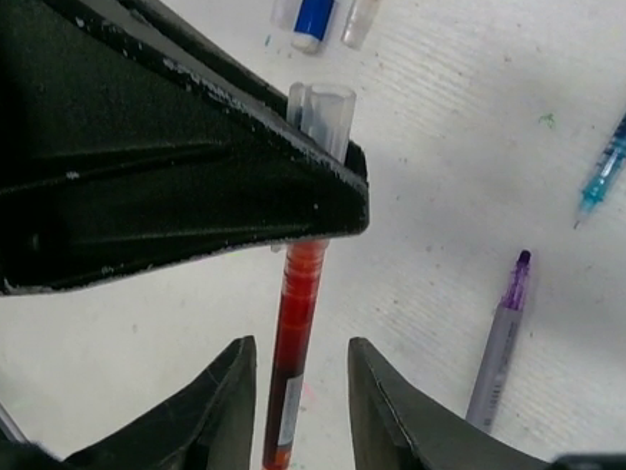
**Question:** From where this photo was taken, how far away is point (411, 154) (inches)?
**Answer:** ~10.7 inches

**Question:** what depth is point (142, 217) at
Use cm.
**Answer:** ~12.2 centimetres

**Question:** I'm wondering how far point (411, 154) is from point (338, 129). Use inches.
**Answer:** ~6.1 inches

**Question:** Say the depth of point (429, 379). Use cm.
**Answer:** ~26.6 centimetres

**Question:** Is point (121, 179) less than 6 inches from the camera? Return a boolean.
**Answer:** True

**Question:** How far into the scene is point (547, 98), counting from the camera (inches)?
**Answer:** ~9.5 inches

